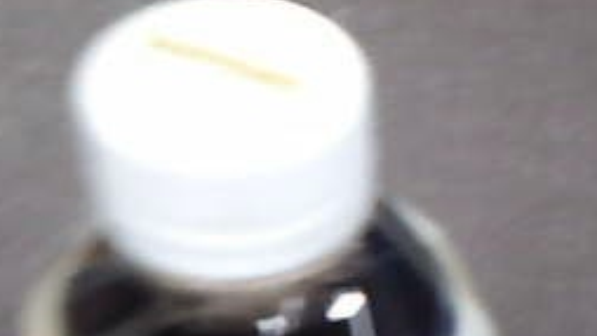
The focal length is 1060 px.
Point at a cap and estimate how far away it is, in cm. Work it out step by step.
Pixel: (224, 104)
Edge pixels: (78, 145), (371, 129)
Span in the image = sqrt((371 - 78)^2 + (145 - 129)^2) = 293 px
Real span: about 3.2 cm
Distance from the camera = focal length * real span / span in the image = 1060 * 3.2 / 293 = 11.6 cm
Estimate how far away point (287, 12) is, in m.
0.116
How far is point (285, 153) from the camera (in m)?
0.107
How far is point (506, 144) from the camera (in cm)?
41.1
